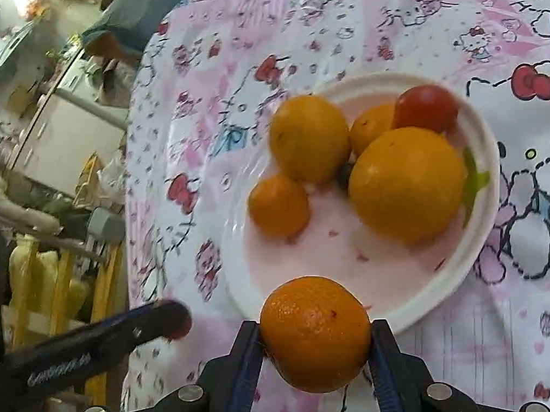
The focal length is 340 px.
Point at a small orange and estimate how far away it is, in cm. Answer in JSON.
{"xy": [316, 333], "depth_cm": 10.7}
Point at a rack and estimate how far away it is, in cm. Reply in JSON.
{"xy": [60, 293], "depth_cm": 124.7}
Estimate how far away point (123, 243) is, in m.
1.700
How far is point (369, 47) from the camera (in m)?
0.244
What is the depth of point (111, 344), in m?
0.135
